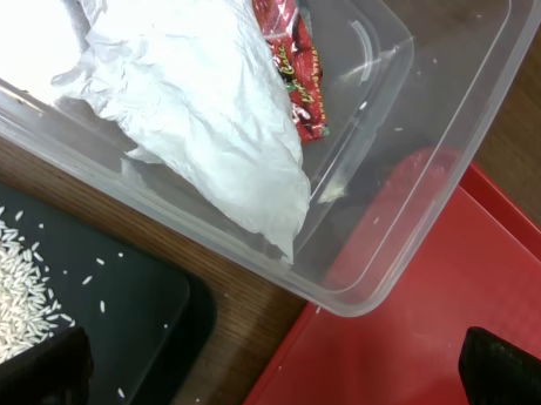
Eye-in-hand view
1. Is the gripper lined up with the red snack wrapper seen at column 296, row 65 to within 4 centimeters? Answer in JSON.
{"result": false}
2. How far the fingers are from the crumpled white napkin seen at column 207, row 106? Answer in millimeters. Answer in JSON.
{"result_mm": 131}
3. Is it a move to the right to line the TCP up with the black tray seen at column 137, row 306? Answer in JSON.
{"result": false}
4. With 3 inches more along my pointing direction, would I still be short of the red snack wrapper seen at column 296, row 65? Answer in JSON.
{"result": true}
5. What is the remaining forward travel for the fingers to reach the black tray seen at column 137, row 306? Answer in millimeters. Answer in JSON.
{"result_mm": 110}
